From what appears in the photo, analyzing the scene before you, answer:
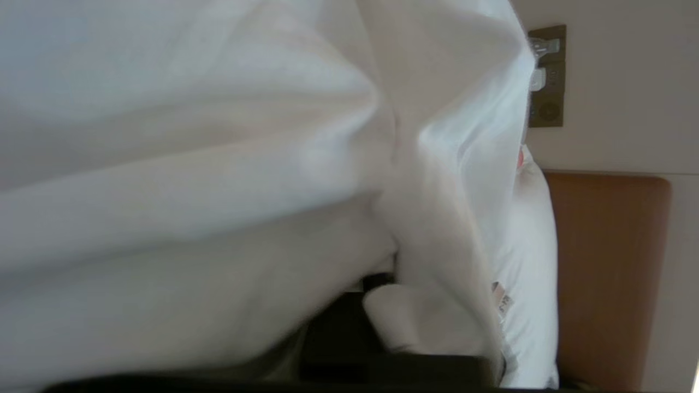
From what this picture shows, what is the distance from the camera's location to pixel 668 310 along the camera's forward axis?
3.205 feet

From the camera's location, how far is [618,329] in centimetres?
104.8

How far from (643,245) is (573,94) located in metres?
0.450

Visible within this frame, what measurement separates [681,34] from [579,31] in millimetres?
196

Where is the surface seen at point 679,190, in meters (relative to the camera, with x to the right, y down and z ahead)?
(0.821, -0.029, 0.886)

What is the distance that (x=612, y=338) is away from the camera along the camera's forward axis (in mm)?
1065

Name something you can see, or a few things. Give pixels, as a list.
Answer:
- cloth (218, 164)

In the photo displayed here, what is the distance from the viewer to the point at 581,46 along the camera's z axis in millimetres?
895

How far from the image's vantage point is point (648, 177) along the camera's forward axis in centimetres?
91.0

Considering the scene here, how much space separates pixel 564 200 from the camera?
102.4 centimetres

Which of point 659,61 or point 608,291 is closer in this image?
point 659,61

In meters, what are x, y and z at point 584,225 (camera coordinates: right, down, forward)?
(0.668, 0.068, 1.016)

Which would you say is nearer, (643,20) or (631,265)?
(643,20)

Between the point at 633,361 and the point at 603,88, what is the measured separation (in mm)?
803

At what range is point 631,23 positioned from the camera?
0.829 meters

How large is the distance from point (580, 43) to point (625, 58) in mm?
105

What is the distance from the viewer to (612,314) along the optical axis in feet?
3.420

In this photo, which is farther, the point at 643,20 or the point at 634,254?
the point at 634,254
